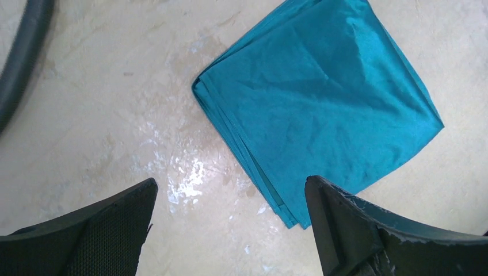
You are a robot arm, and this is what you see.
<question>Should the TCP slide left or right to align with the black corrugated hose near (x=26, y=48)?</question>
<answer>Left</answer>
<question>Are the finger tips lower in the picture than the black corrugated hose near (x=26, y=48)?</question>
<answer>Yes</answer>
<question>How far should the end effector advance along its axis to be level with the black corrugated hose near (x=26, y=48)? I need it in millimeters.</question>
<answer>~188 mm</answer>
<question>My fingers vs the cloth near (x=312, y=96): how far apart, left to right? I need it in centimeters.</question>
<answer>9.2 cm to the right</answer>
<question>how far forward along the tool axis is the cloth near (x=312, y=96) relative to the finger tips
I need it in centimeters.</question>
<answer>~17.8 cm</answer>
